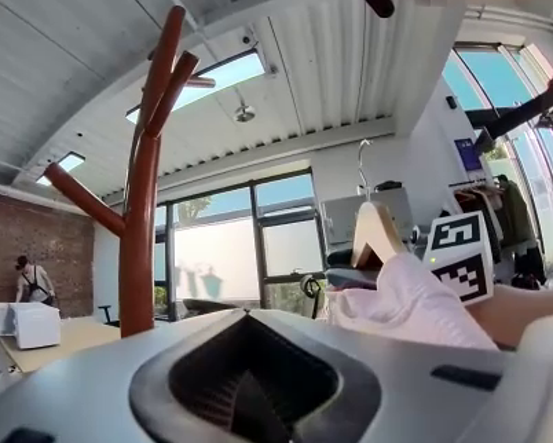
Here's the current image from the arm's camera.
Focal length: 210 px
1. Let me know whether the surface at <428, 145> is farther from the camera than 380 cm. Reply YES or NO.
NO
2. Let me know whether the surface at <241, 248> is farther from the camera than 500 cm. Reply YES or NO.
NO
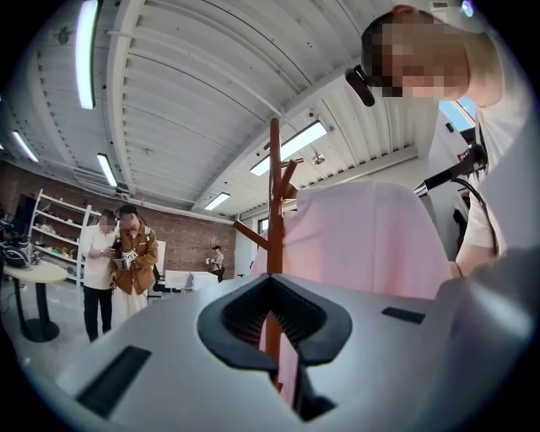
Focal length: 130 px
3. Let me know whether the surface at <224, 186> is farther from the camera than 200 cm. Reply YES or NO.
YES
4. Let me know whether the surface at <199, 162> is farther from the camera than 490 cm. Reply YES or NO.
NO
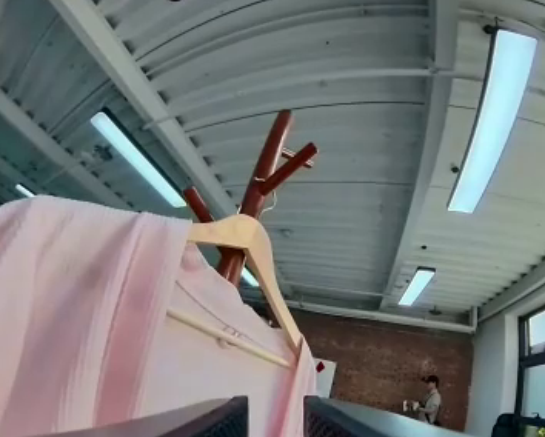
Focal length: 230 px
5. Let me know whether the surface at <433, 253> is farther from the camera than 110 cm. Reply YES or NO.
YES
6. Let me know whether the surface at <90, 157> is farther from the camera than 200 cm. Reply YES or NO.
YES
